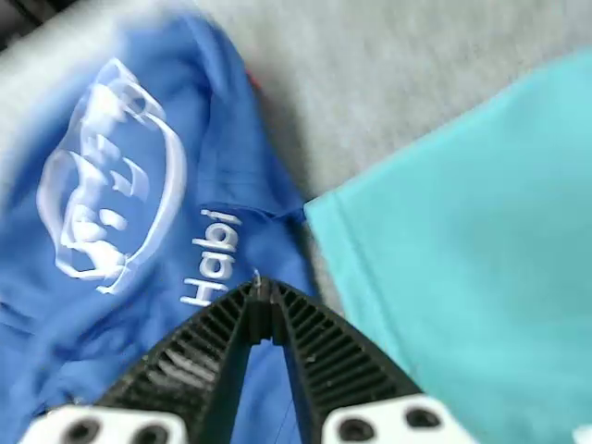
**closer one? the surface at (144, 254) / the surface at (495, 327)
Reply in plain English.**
I'd say the surface at (495, 327).

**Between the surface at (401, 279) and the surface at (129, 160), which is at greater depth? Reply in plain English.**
That's the surface at (129, 160).

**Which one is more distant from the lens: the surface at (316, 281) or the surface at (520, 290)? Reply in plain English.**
The surface at (316, 281), by depth.

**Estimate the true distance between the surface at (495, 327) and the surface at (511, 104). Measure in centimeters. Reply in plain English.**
10.6 centimetres or so.

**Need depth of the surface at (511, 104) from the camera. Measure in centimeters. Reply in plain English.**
Roughly 20.4 centimetres from the viewpoint.

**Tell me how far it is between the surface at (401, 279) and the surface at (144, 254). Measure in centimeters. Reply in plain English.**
It's about 13.4 centimetres.

